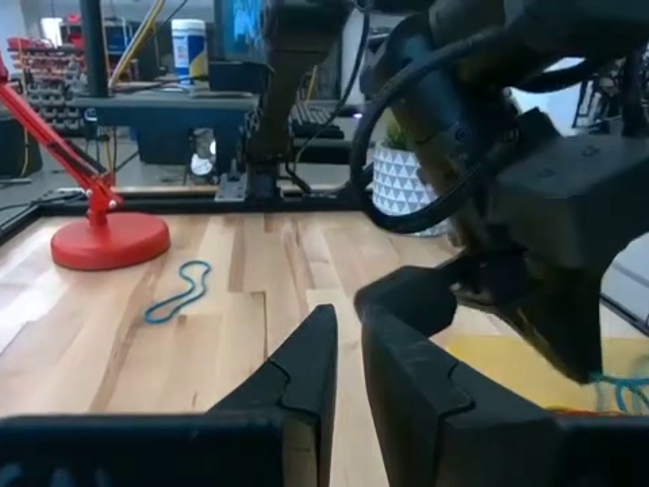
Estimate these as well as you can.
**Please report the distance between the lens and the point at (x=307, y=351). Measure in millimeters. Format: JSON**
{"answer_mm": 78}

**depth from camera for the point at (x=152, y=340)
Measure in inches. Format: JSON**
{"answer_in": 15.1}

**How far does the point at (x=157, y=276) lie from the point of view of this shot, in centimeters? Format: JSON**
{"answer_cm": 48.6}

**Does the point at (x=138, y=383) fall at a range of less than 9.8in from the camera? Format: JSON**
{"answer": false}

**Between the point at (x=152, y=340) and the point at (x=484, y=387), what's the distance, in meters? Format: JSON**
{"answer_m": 0.369}

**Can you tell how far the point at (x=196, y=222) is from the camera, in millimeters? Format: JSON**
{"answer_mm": 629}

